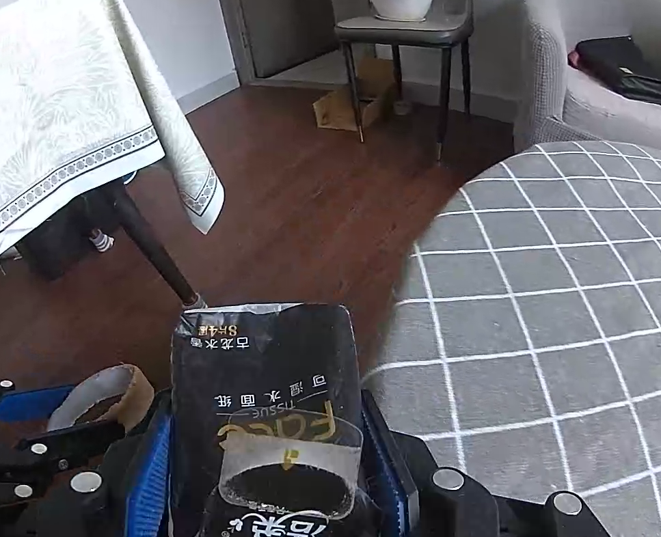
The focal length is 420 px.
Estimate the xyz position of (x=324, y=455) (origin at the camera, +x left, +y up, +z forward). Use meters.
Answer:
(0.000, -0.044, 0.093)

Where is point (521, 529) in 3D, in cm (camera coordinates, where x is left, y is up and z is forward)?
(-4.1, -5.1, 6.7)

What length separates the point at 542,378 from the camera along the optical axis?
15.2 cm

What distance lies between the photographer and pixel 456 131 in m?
1.506

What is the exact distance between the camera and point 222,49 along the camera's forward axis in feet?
6.737

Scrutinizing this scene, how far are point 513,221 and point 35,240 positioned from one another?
1188 mm

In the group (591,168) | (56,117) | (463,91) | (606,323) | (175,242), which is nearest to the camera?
(606,323)

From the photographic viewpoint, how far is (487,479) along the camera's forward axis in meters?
0.124

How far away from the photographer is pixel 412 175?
50.35 inches

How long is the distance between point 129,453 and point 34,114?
49.6 cm

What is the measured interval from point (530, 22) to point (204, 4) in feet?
5.722

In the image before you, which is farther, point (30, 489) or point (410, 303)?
point (410, 303)

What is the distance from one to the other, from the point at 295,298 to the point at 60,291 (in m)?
0.702

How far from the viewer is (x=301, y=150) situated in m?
1.483

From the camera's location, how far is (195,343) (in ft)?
0.378

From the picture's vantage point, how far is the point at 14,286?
1.072 m

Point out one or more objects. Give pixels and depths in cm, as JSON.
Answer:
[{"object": "checked table", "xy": [608, 341], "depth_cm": 16.0}, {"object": "black tissue pack", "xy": [268, 378], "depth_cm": 10.9}]

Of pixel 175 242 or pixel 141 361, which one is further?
pixel 175 242
